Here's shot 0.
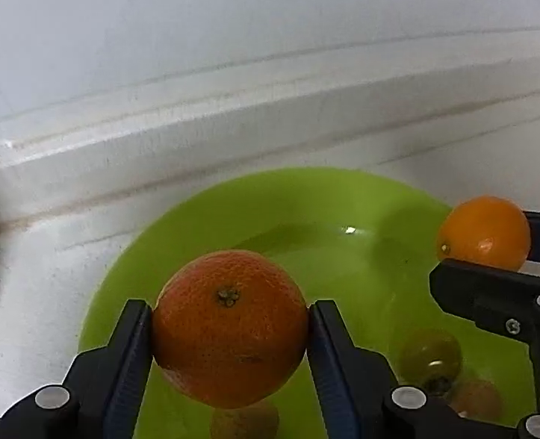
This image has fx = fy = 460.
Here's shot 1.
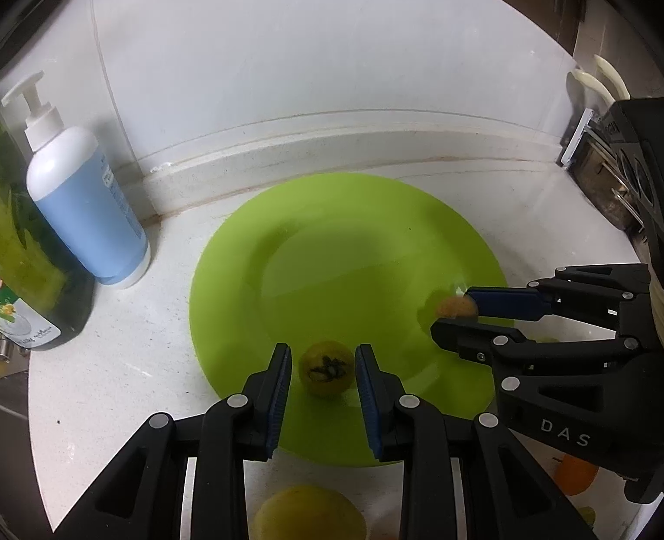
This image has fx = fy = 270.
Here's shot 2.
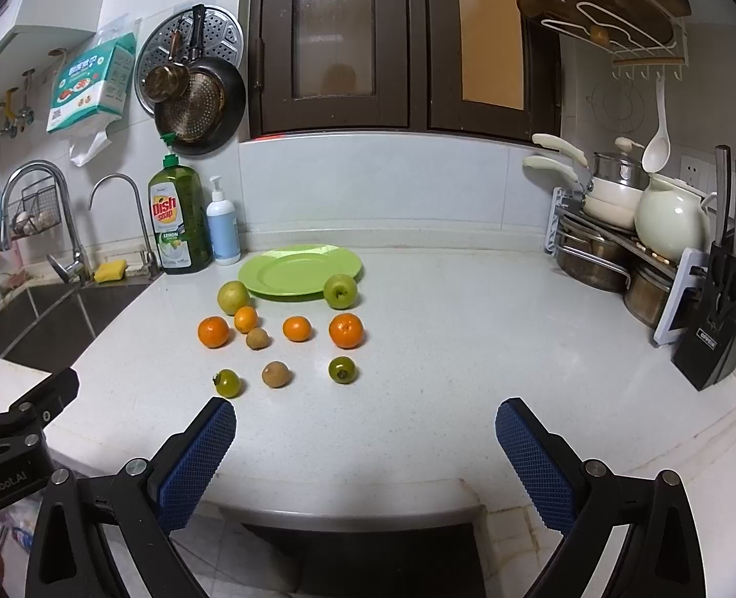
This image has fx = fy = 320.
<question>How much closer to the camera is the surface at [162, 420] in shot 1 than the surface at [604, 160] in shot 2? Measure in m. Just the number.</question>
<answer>0.407</answer>
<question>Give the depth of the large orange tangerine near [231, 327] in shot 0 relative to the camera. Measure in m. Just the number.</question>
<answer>0.098</answer>
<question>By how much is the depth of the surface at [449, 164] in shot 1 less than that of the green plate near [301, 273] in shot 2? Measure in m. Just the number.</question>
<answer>0.267</answer>
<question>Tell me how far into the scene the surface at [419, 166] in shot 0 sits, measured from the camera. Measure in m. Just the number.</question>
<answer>0.293</answer>
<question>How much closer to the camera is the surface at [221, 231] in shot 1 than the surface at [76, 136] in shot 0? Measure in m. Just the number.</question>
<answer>0.043</answer>
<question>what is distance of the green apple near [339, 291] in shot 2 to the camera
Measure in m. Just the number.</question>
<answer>0.443</answer>
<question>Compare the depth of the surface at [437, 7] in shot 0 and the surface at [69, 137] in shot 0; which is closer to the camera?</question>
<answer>surface at [69, 137] in shot 0</answer>
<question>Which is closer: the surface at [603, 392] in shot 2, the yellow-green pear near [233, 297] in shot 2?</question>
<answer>surface at [603, 392] in shot 2</answer>
